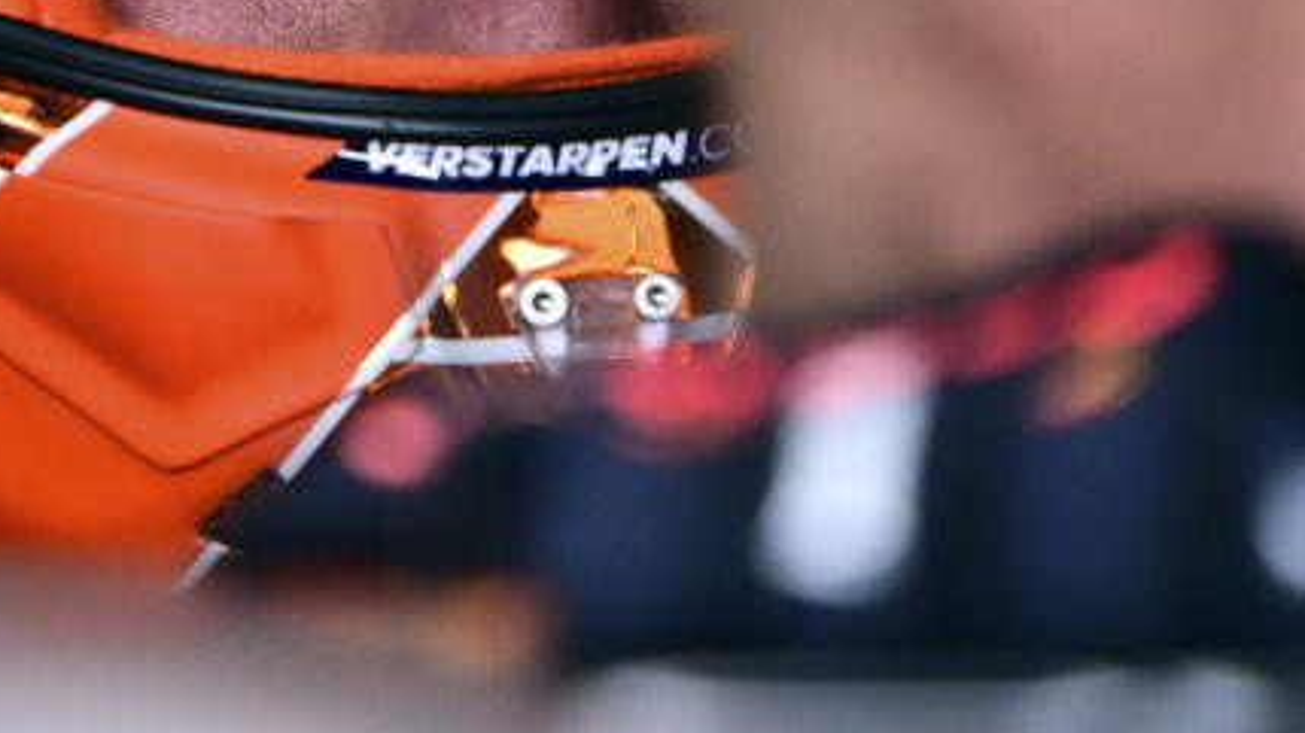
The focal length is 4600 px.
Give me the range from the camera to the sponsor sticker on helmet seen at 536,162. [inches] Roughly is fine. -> 23 inches
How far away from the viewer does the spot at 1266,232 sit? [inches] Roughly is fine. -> 15 inches
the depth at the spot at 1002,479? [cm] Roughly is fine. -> 38 centimeters
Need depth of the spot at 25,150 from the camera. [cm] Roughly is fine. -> 59 centimeters
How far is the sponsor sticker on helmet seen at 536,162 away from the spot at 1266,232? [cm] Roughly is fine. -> 21 centimeters
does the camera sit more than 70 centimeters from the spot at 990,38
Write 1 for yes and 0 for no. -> 0
